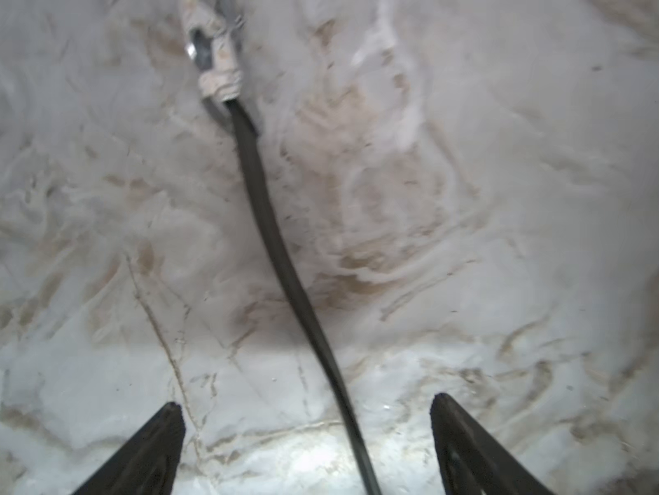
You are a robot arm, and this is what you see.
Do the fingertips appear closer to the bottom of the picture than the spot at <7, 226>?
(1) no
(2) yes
2

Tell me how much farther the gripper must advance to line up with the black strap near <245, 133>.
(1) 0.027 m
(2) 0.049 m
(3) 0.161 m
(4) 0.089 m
4

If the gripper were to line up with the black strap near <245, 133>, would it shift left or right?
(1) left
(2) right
1

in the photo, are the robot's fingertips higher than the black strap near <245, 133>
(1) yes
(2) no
2

